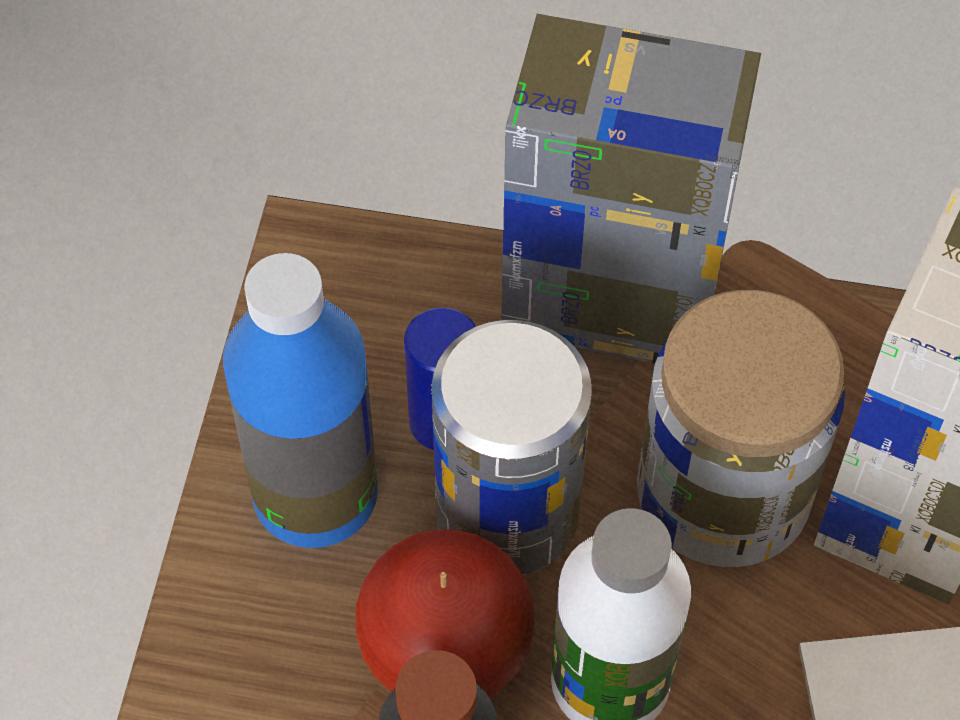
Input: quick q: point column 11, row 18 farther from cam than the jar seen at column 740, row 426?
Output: Yes.
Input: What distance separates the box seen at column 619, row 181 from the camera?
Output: It's 32.8 in away.
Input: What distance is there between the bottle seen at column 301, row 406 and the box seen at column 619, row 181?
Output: About 6.5 in.
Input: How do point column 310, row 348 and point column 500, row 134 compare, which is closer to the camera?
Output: Point column 310, row 348.
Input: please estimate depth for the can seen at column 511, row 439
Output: Approximately 31.2 in.
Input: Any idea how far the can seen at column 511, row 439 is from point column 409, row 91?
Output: 55.5 in
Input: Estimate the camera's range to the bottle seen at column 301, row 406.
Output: The bottle seen at column 301, row 406 sits about 31.3 in away.
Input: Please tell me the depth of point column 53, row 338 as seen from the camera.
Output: It's 78.6 in away.
